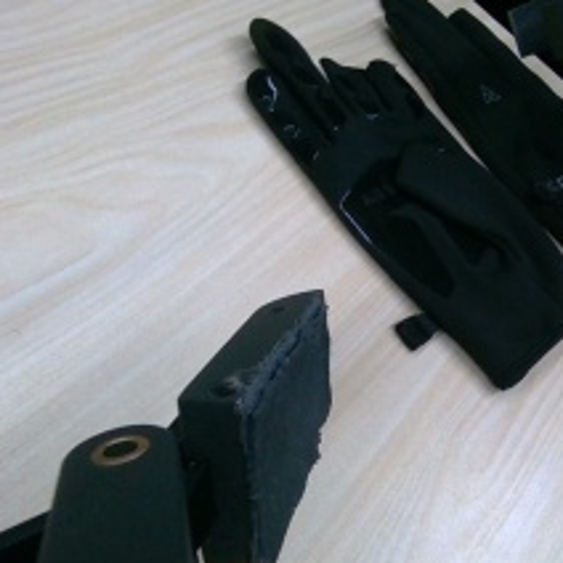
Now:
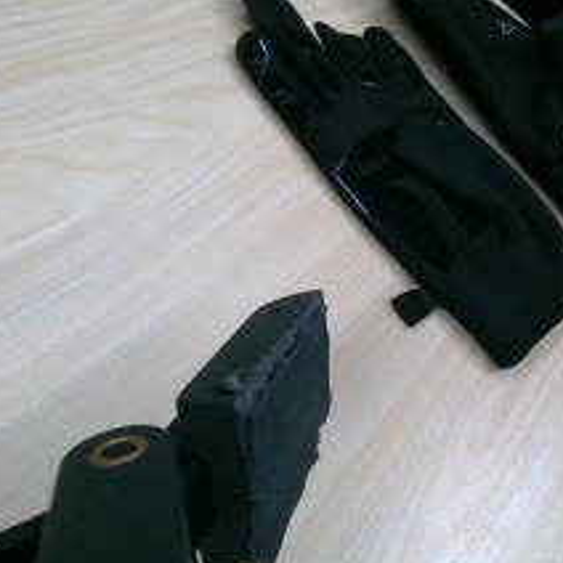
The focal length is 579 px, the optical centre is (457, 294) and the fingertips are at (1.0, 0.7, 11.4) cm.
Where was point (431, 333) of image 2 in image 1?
[432, 357]
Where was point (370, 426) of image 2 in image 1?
[374, 447]
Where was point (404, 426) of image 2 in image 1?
[407, 447]
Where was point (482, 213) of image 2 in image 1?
[481, 239]
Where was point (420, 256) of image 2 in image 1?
[422, 282]
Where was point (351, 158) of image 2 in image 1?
[356, 189]
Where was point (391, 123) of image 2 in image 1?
[394, 153]
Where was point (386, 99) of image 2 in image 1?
[388, 130]
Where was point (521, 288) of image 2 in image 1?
[520, 311]
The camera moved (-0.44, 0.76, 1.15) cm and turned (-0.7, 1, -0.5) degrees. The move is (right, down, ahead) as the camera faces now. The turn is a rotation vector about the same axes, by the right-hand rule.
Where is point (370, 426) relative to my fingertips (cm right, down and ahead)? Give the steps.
In image 1: (374, 447)
Lens distortion: small
Corrected for the turn = (374, 447) rotated by (0.7, -1, 0.5) degrees = (363, 439)
Disparity in y = 439 − 426 = 13 px
Pixels from centre = 439 − 294 = 145 px
Depth = (focal length × move down − pixels from centre × move ahead) / disparity = (579 × 0.76 − 145 × 1.15) / 13 = (440.04 − 166.75) / 13 = 273.29 / 13 = 21.0 cm
Right of the camera = (x − centre x) × depth / focal length = (370 − 457) × 21.0 / 579 = -3.2 cm
Down from the camera = (y − centre y) × depth / focal length = (426 − 294) × 21.0 / 579 = 4.8 cm
From the fingertips = (right, down, depth) − fingertips = (-3.2, 4.8, 21.0) − (1.0, 0.7, 11.4) = (-4.2, 4.1, 9.6) cm
Between the fingers? no
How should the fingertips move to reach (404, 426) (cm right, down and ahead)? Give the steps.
In image 1: (407, 447)
Lens distortion: small, but the shift is too small to rely on once the turn is undone
Depth ≈ 21.0 cm
Right of the camera = (x − centre x) × depth / focal length = (404 − 457) × 21.0 / 579 = -1.9 cm
Down from the camera = (y − centre y) × depth / focal length = (426 − 294) × 21.0 / 579 = 4.8 cm
From the fingertips = (right, down, depth) − fingertips = (-1.9, 4.8, 21.0) − (1.0, 0.7, 11.4) = (-2.9, 4.1, 9.6) cm
Between the fingers? no
